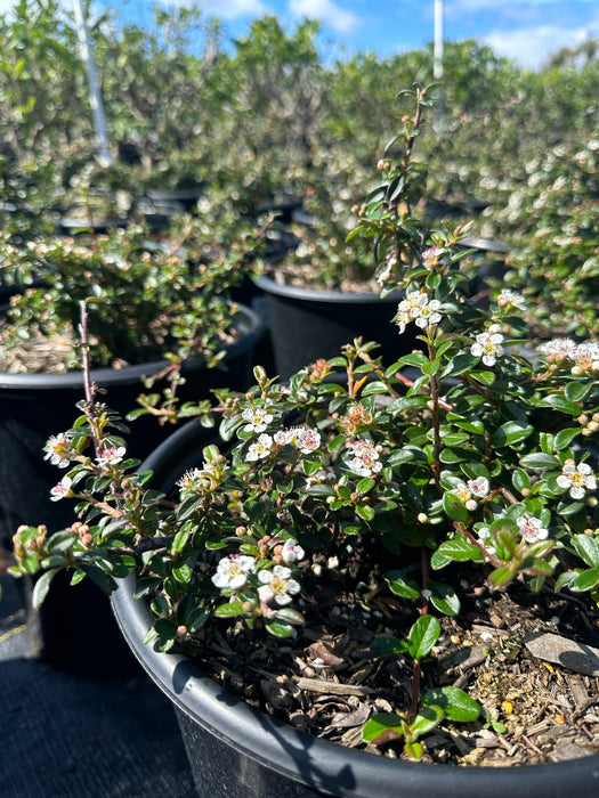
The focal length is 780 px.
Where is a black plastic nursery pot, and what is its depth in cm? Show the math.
Location: (328, 324)
Edges: (267, 320), (414, 333)
Apparent size = √((414 - 267)² + (333 - 320)²) = 148 px
Physical size ≈ 23.9 cm
Depth = focal length × physical size / apparent size = 780 × 23.9 / 148 = 126.0 cm
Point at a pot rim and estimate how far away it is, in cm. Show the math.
Location: (323, 294)
Edges: (253, 283), (398, 301)
Apparent size = √((398 - 253)² + (301 - 283)²) = 146 px
Physical size ≈ 23.1 cm
Depth = focal length × physical size / apparent size = 780 × 23.1 / 146 = 123.4 cm
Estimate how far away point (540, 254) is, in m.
1.131
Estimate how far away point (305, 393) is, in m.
0.719
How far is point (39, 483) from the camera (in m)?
0.910
